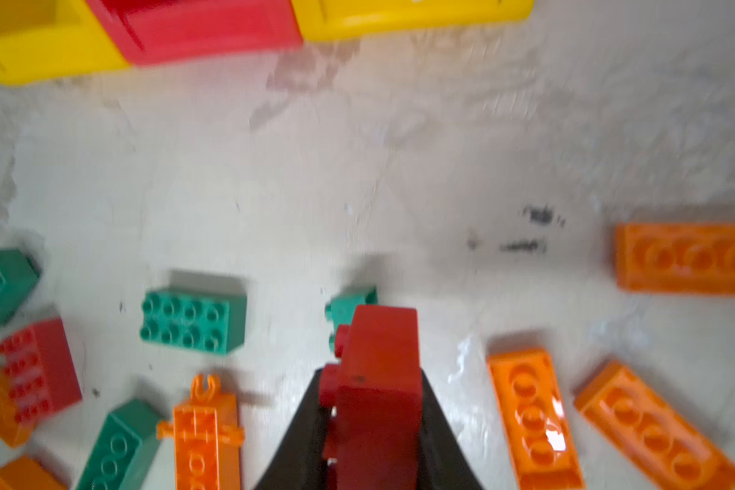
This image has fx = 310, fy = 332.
Which side of the orange brick at pixel (522, 372) would I tap, right or left as seen in the image, to move it farther from the green brick at pixel (195, 322)?
Left
In the camera's view, which way would the green brick at pixel (195, 322) need to slide to line up with the orange brick at pixel (522, 372): right or left?
Right
